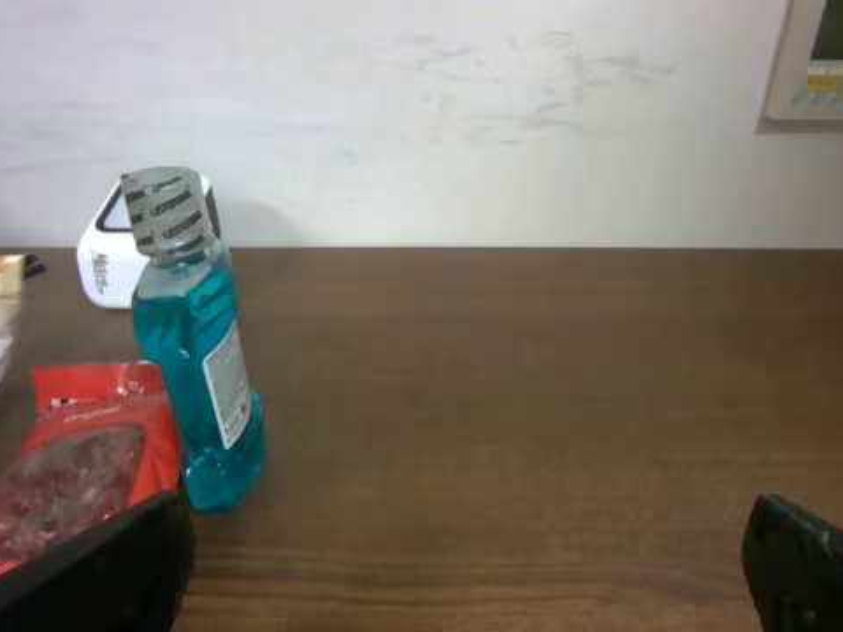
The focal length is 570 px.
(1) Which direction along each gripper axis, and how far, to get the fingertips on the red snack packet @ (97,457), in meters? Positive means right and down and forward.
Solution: (-0.189, 0.116, 0.159)
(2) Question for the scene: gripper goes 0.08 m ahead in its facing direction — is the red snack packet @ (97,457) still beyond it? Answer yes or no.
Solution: Yes
